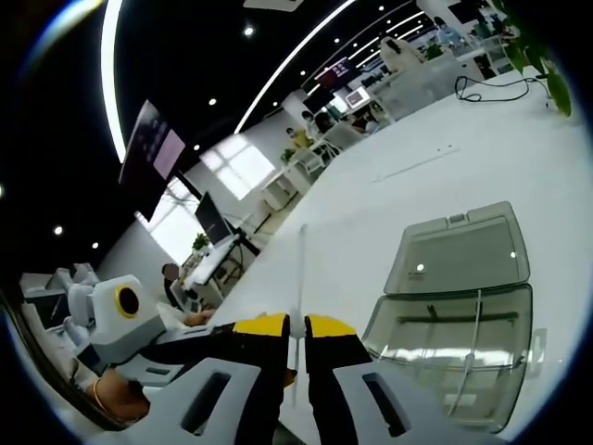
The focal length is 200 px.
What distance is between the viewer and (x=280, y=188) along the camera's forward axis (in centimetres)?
487.2

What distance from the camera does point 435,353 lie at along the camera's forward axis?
124 millimetres

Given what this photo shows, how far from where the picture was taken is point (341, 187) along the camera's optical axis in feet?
2.250

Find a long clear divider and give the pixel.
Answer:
(301,269)

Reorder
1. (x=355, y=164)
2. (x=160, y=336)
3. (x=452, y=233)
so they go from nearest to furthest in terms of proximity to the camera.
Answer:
(x=160, y=336) → (x=452, y=233) → (x=355, y=164)

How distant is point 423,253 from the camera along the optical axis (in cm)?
20.3

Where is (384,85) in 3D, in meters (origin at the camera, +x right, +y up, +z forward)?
(0.735, 1.183, 1.207)

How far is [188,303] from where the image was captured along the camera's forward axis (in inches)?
83.91

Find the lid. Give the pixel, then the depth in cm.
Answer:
[463,251], 15.6 cm

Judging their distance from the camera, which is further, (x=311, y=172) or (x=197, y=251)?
(x=311, y=172)

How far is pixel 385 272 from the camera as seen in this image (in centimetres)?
26.3

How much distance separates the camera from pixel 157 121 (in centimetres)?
59.0

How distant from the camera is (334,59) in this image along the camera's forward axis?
402.7 cm

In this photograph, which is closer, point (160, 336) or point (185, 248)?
point (160, 336)

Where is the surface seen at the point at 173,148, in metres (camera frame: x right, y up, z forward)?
(-0.510, 0.322, 0.647)

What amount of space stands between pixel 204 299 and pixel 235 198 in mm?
2985

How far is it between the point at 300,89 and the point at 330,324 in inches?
253.84

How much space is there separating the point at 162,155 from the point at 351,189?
793mm

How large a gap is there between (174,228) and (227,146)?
105.41 inches
